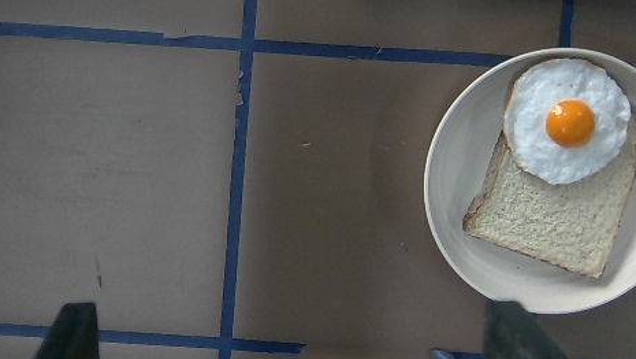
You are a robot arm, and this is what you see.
How would the gripper need to translate, in its own coordinates, for its tips to touch the fried egg? Answer: Right by 22 centimetres, up by 1 centimetre, forward by 29 centimetres.
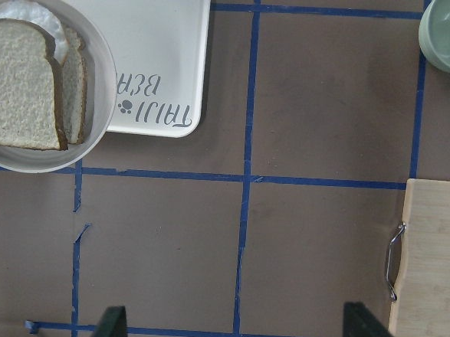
How would the gripper need to translate, in its own coordinates, for its tips to touch the bread near [14, 73]? Answer: Left by 21 centimetres, up by 15 centimetres, forward by 23 centimetres.
